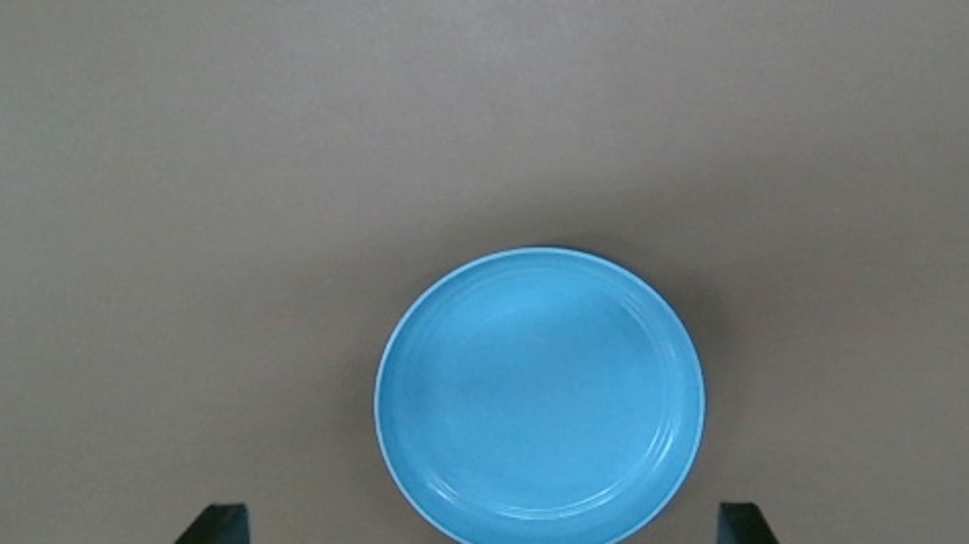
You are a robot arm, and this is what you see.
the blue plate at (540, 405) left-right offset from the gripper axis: right: 1.3 cm
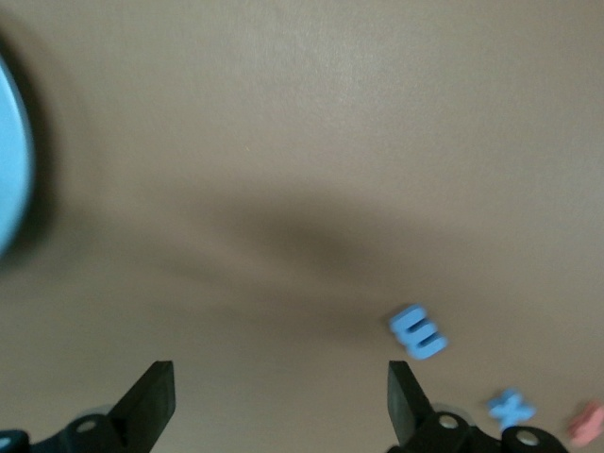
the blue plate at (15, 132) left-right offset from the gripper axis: left: 16.0 cm
